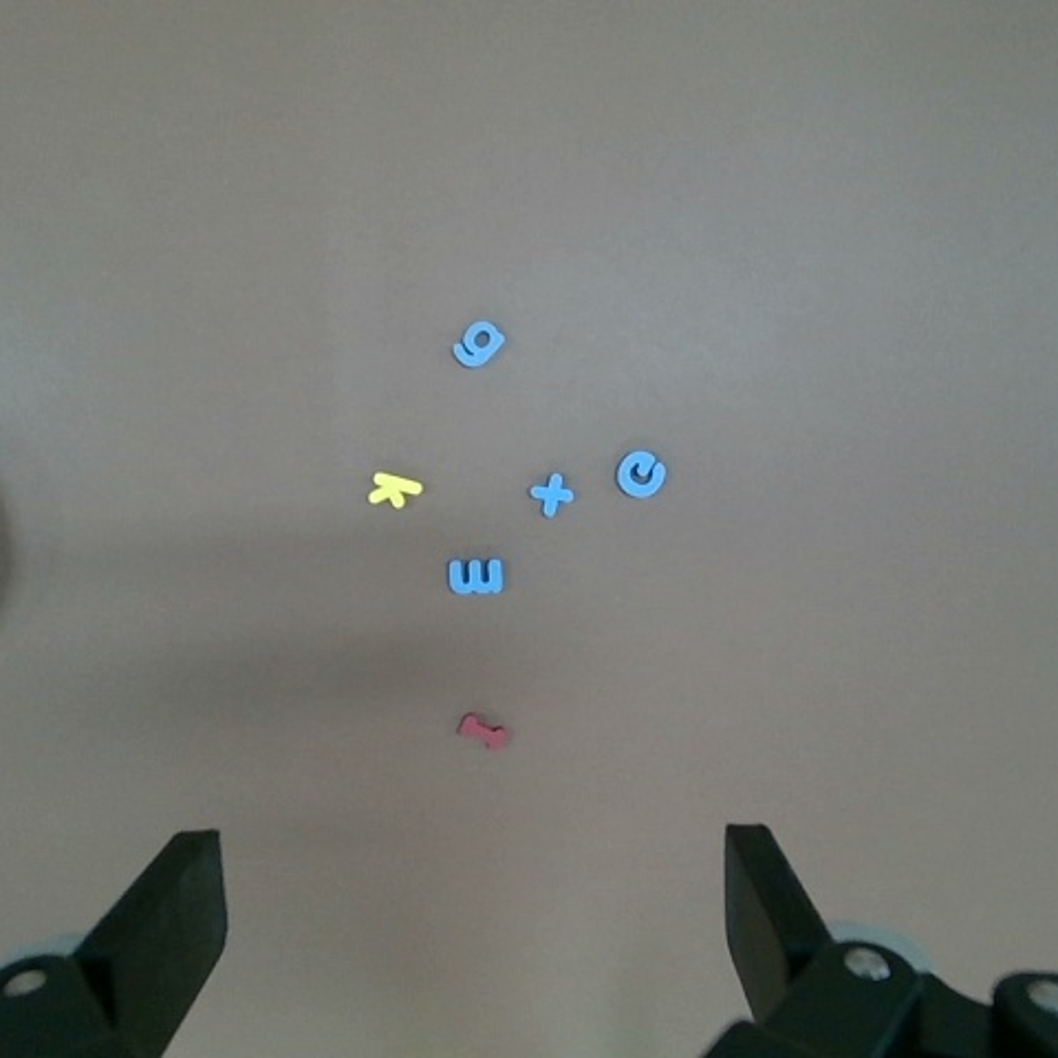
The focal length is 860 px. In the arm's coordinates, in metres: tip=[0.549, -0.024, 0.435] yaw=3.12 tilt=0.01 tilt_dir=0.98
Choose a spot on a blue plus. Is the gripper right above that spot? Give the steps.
Blue plus: at (552, 494)
Spot straight below the gripper: (510, 541)
Error right in the picture: about 0.029 m
Error up in the picture: about 0.033 m
Picture right, in the arm's axes = (cos(yaw), sin(yaw)) = (cos(3.12), sin(3.12)) = (-1.000, 0.022)
Picture up, in the arm's axes = (-sin(yaw), cos(yaw)) = (-0.022, -1.000)
Move = error right * picture right + error up * picture up = 0.029 * (-1.000, 0.022) + 0.033 * (-0.022, -1.000) = (-0.030, -0.032) m
Target = tip + move = (0.549, -0.024) + (-0.030, -0.032) = (0.519, -0.056) m
Length of the move = sqrt((-0.030)^2 + (-0.032)^2) = 0.044 m
Lined up (within 0.02 m)? 0.044 >= 0.02, so no
